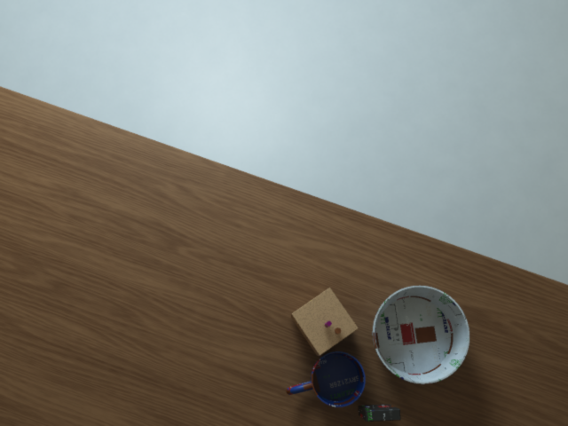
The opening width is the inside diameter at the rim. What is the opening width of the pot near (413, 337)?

0.128 m

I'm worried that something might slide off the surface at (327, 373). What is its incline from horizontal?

0°

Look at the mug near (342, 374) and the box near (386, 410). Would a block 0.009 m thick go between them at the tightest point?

yes

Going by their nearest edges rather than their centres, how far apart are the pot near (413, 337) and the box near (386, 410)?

0.038 m

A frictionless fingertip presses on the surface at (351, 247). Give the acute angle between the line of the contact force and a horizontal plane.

90°

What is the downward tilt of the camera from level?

78°

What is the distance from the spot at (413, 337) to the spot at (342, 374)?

0.116 m

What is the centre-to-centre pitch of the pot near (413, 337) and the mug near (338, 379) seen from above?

0.129 m

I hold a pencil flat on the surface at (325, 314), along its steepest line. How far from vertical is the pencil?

90°

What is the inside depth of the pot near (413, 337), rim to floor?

0.057 m

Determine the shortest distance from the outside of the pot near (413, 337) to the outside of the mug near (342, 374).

0.027 m

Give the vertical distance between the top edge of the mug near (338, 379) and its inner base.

0.053 m

